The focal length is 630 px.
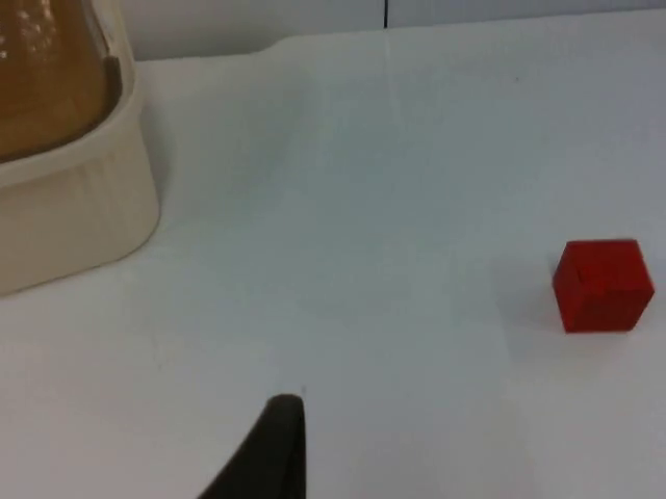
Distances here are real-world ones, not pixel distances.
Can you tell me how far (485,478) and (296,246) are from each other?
24.0cm

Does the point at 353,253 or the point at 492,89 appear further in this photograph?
the point at 492,89

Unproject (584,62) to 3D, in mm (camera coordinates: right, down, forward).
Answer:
(268, -218, 680)

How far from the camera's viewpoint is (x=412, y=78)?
68.0 centimetres

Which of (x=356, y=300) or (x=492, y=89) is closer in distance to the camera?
(x=356, y=300)

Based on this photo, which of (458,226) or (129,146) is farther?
(458,226)

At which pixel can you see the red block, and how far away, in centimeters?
[603,286], 44.3 centimeters

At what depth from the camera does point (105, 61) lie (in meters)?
0.48

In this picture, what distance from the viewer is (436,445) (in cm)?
42.9

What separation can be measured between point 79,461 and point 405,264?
0.28m

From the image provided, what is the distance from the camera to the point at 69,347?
1.611ft

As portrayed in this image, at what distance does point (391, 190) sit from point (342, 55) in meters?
0.22

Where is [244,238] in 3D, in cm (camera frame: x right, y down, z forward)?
(-7.6, -2.5, 55.1)

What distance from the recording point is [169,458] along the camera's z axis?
1.417 feet

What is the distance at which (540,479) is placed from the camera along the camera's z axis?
0.41 meters

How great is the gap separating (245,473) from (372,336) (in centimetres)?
40.3

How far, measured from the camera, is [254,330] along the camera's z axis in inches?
19.38

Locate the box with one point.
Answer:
(62,199)

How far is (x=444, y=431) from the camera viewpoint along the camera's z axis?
1.425 feet
